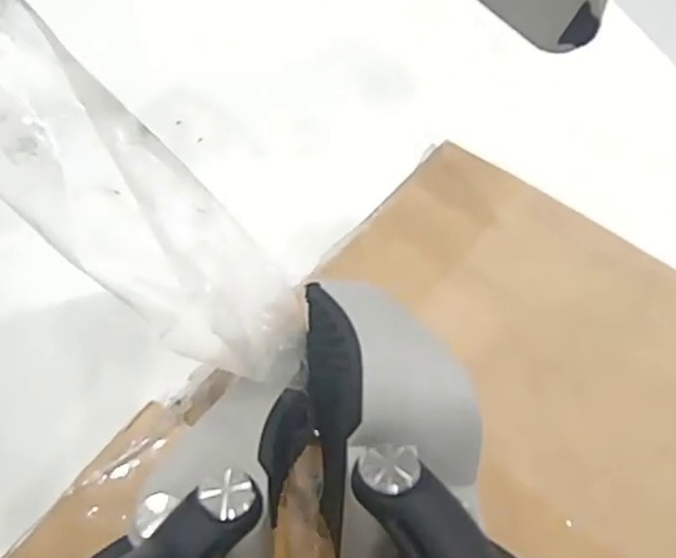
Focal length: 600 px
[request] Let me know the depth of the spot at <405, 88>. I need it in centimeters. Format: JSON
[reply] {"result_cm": 43.7}
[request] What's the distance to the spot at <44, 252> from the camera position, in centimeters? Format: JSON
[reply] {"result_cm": 37.8}
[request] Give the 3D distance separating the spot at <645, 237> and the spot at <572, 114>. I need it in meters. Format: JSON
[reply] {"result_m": 0.102}
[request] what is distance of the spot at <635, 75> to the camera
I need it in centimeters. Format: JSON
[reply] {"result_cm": 43.2}
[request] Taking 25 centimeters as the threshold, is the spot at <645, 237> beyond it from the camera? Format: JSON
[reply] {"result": true}
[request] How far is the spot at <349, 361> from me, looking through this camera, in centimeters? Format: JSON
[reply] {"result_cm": 10.1}
